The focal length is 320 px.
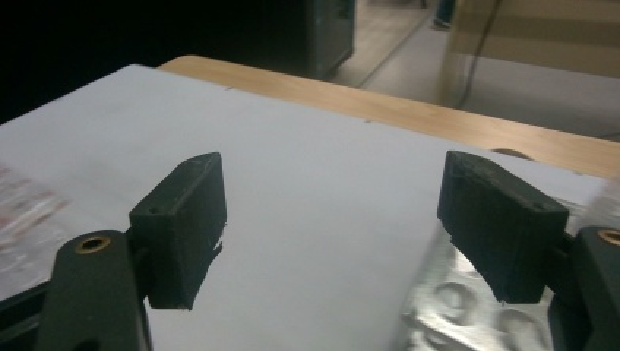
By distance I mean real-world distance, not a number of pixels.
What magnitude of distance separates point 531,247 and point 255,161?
268mm

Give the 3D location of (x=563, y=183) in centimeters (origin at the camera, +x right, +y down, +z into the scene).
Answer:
(22.1, 0.7, 27.5)

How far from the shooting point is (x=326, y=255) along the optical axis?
0.767ft

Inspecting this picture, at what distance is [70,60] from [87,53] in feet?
0.20

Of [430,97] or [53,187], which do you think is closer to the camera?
[53,187]

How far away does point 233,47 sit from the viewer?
137.8 cm

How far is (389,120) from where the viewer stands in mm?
396

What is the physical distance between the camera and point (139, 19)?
42.44 inches

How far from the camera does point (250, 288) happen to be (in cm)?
21.7

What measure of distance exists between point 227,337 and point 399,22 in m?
2.96

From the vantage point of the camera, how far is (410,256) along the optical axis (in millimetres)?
229

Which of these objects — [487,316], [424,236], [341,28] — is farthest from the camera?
[341,28]

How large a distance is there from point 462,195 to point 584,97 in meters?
2.14

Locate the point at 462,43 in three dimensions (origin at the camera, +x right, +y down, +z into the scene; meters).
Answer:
(0.625, -0.540, 1.291)

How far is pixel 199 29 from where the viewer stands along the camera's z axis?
4.306 ft

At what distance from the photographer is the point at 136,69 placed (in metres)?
0.49

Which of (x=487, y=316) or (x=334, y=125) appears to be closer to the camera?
(x=487, y=316)

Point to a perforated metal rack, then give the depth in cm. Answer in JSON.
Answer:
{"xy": [446, 307], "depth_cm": 12.7}
